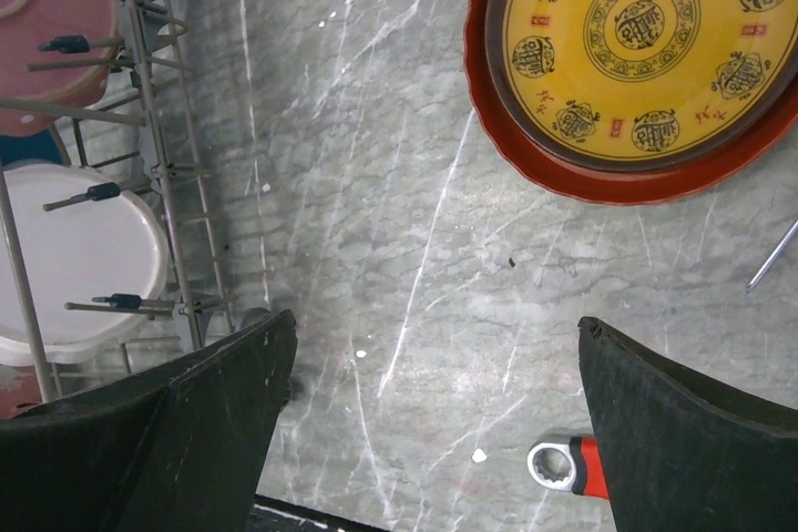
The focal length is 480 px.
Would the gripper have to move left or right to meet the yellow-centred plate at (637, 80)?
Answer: right
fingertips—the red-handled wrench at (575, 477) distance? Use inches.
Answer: 7.1
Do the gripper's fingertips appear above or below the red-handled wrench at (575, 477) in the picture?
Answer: above
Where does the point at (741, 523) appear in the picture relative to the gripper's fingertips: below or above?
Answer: below
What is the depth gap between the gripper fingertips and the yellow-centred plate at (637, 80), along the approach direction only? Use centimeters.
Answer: 14.8
